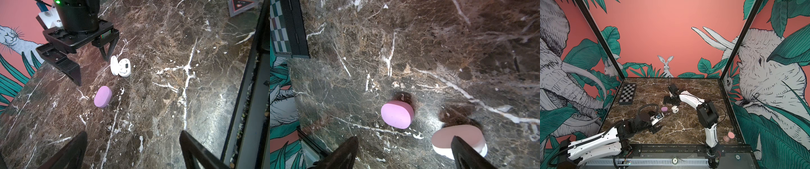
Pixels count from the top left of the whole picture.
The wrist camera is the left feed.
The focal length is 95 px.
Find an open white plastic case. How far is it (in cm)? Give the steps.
Position in the image: (122, 68)
Opposite edges: (110, 64), (130, 69)
Span in the image = √((130 - 110)² + (69 - 64)²) = 21 px
Physical span ≈ 6.3 cm
Distance = focal length × physical span / span in the image = 95 × 6.3 / 21 = 28.5 cm
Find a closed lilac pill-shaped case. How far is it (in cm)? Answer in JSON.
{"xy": [103, 96], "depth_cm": 27.0}
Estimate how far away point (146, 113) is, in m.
0.245
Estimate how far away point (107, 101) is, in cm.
27.4
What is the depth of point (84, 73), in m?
0.359
